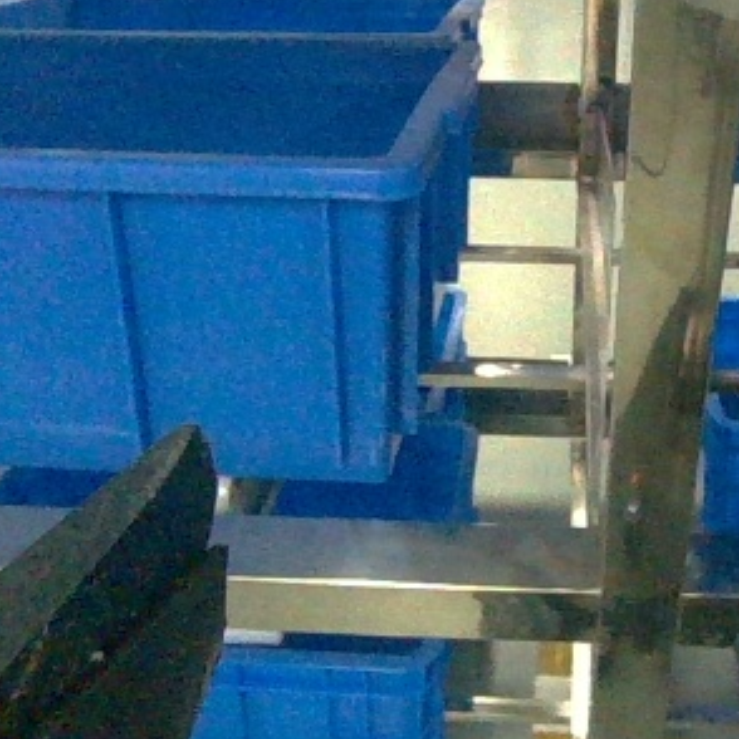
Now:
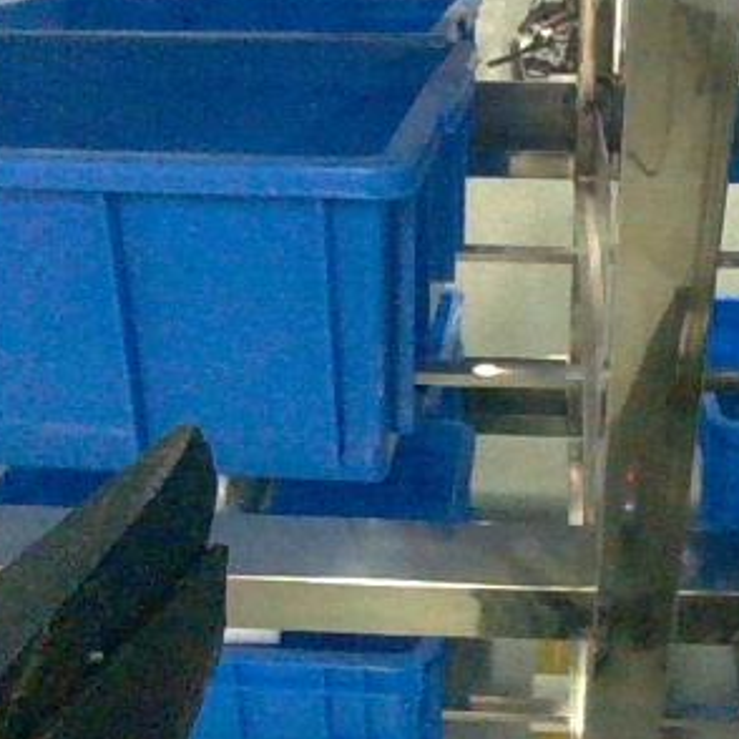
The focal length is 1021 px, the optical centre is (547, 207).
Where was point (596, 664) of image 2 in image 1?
[599, 666]
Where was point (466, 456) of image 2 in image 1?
[468, 457]
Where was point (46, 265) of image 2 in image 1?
[49, 265]
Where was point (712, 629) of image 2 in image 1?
[715, 632]
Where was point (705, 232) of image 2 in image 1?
[710, 233]
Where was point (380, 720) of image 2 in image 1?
[382, 721]
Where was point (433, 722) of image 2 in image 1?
[436, 723]
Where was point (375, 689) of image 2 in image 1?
[378, 691]
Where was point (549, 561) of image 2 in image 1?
[552, 563]
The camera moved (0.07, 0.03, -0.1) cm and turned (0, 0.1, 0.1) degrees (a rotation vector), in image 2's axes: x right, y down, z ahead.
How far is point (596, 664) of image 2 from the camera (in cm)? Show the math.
Same point in image 1: (599, 666)
Lens distortion: small
Corrected for the turn = (599, 666) rotated by (0, -0.1, -0.1) degrees = (598, 666)
Parallax in x = 598 - 596 = 2 px, too small to triangulate
Estimated depth ≈ 49.0 cm
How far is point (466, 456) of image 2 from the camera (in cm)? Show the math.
Same point in image 1: (468, 457)
Lens distortion: small
Corrected for the turn = (468, 457) rotated by (0, -0.1, -0.1) degrees = (467, 457)
Parallax in x = 467 - 466 = 1 px, too small to triangulate
Estimated depth ≈ 98.7 cm
